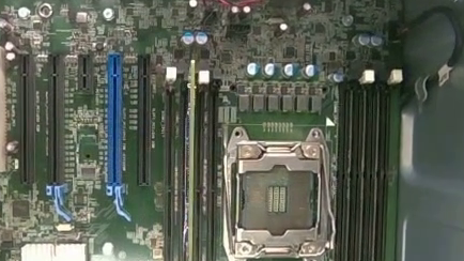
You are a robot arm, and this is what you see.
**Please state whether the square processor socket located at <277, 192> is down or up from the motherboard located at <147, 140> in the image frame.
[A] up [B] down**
B

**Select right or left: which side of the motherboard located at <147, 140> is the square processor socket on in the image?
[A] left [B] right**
B

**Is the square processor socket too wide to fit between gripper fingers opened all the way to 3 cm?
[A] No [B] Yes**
B

